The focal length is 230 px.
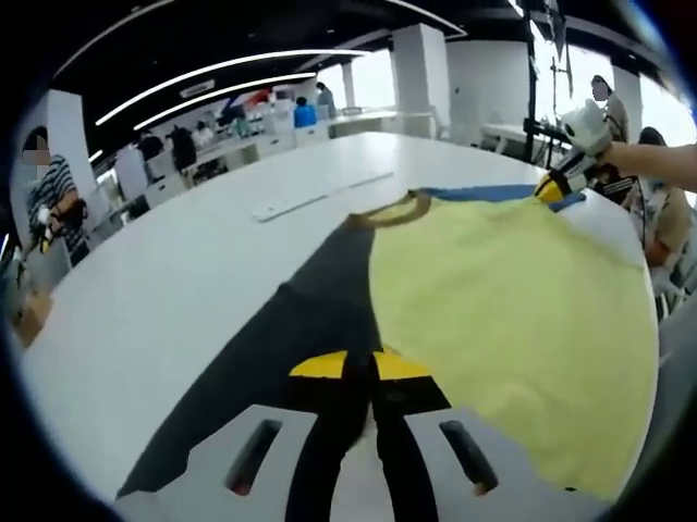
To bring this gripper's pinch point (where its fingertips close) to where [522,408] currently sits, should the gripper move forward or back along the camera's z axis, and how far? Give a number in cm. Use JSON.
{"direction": "back", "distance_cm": 2.6}

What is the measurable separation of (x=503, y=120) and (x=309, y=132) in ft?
10.943

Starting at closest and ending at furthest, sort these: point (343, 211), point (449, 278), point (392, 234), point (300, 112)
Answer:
1. point (449, 278)
2. point (392, 234)
3. point (343, 211)
4. point (300, 112)

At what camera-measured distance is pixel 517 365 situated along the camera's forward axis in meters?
0.124

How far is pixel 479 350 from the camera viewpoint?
142 mm

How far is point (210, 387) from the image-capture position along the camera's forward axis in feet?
0.438

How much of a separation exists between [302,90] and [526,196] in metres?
6.342

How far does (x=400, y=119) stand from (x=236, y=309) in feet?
10.267

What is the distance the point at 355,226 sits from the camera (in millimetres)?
301

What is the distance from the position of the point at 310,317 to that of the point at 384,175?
36.4 cm

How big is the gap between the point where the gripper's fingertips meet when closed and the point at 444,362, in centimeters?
6.9

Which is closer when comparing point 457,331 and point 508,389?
point 508,389

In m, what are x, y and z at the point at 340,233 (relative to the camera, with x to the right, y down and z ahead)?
(-0.022, -0.029, 0.292)

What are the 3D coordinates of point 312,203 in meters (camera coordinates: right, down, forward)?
(-0.079, -0.090, 0.385)

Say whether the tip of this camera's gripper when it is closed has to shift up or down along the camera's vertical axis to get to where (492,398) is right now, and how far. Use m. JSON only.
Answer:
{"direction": "down", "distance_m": 0.043}

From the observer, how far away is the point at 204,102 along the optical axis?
3.716m

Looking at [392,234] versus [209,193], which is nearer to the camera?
[392,234]

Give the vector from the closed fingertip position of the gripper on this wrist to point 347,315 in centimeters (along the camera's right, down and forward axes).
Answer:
(-0.6, -0.1, 6.2)

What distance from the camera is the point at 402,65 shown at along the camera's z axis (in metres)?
3.044

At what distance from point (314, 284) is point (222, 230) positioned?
0.247 m

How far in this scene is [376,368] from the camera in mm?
95

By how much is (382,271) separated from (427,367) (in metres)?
0.106

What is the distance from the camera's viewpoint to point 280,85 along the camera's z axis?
14.719 ft

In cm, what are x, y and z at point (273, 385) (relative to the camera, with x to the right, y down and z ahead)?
(-6.0, 9.3, 13.8)

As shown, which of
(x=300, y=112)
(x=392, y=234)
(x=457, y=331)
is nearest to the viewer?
(x=457, y=331)

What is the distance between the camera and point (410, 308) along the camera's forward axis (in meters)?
0.184

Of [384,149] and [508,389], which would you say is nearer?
[508,389]
